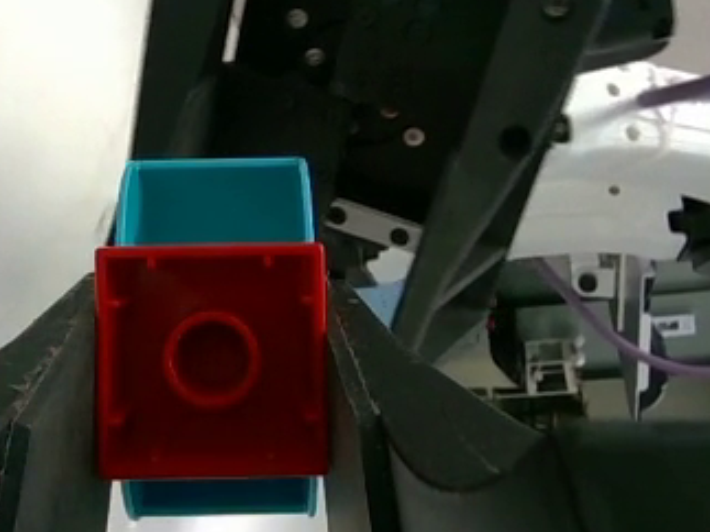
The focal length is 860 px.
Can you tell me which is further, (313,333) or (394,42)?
(394,42)

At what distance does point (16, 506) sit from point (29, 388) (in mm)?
15

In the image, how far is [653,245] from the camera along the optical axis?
1.757 feet

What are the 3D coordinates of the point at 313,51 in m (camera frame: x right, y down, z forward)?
(-0.012, -0.061, 0.240)

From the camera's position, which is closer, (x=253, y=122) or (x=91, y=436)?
(x=91, y=436)

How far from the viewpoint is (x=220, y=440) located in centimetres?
11.7

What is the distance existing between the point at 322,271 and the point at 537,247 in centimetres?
44.3

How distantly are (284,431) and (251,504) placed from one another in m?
0.019

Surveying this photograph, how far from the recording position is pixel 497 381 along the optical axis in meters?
5.937

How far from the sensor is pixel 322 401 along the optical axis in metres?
0.119

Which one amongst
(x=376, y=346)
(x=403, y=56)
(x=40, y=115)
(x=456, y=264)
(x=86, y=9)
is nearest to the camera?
(x=376, y=346)

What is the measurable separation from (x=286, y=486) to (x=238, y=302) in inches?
1.16

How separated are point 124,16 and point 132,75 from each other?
0.046 m

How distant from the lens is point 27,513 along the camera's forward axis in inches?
3.35

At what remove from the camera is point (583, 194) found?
517mm

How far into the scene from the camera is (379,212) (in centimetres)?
25.9

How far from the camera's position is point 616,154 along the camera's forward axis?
16.62 inches

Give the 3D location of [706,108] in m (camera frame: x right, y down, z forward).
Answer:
(0.169, -0.077, 0.432)

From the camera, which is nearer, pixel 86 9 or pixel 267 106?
pixel 267 106

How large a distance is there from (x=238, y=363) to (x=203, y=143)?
127mm

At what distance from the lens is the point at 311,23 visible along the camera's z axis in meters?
0.238

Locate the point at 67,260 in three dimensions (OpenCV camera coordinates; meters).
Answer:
(-0.179, -0.003, 0.522)

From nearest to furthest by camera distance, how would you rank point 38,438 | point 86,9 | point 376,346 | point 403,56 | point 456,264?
point 38,438
point 376,346
point 456,264
point 403,56
point 86,9
